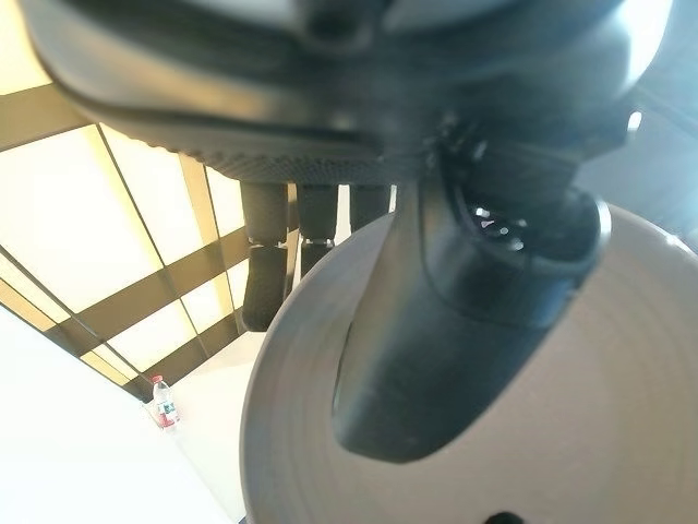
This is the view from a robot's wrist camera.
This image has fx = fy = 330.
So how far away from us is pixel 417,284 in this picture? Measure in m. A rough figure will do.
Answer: I'd estimate 0.06 m.
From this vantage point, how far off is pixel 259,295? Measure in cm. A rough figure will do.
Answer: I'd say 14 cm.
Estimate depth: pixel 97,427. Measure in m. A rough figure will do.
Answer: Depth: 0.75 m.
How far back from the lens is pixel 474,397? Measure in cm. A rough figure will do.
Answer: That's 8 cm.
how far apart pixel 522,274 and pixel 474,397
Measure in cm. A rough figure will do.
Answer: roughly 3 cm
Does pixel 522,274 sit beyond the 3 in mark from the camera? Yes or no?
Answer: no
